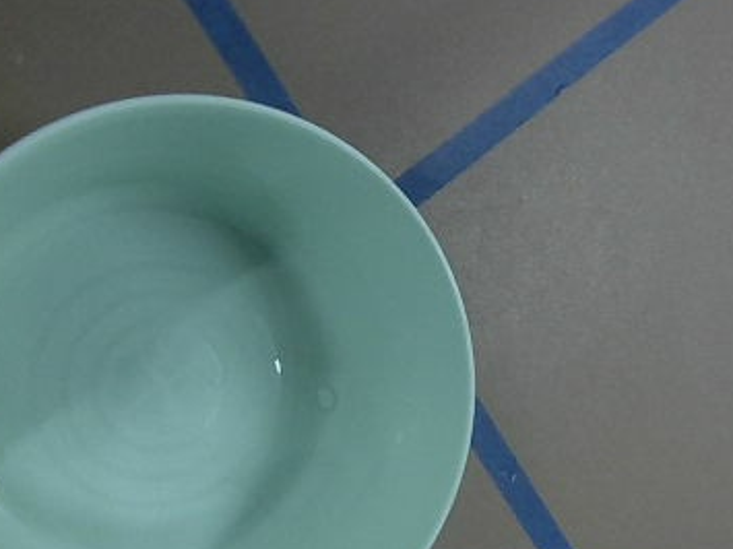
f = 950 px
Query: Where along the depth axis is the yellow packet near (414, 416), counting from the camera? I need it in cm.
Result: This photo doesn't show any yellow packet.
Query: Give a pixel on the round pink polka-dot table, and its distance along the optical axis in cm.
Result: I can't find the round pink polka-dot table in this picture.
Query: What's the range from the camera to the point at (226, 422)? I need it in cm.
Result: about 23.5 cm
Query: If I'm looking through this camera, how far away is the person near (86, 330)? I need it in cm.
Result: I don't see any person in this image.
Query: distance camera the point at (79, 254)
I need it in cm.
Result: about 22.1 cm
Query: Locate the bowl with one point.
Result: (174, 399)
